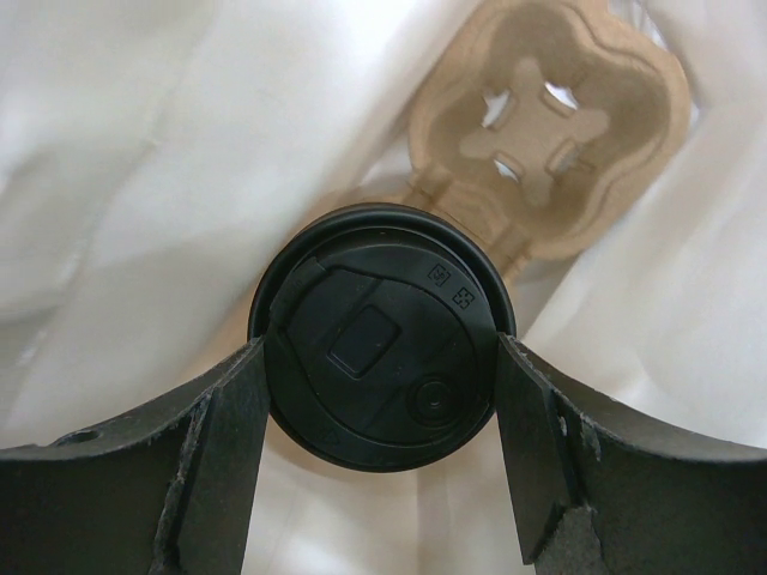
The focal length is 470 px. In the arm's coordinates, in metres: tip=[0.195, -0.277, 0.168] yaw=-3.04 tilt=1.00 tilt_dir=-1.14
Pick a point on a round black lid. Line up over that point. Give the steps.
Round black lid: pixel (381, 310)
Where the gripper would land: (385, 347)
Offset right in the image: about 0.003 m
Offset up in the image: about 0.012 m
Image right, in the arm's axes = (cos(yaw), sin(yaw)) = (cos(-3.04), sin(-3.04)) = (-0.995, -0.101)
Image up, in the arm's axes = (-sin(yaw), cos(yaw)) = (0.101, -0.995)
Move = offset right * image right + offset up * image up = 0.003 * (-0.995, -0.101) + 0.012 * (0.101, -0.995) = (-0.002, -0.012) m
Goal = tip + move = (0.195, -0.277) + (-0.002, -0.012) = (0.193, -0.289) m
Length of the move = sqrt((-0.002)^2 + (-0.012)^2) = 0.012 m
Lined up before moving (within 0.02 m)? 0.012 < 0.02, so yes
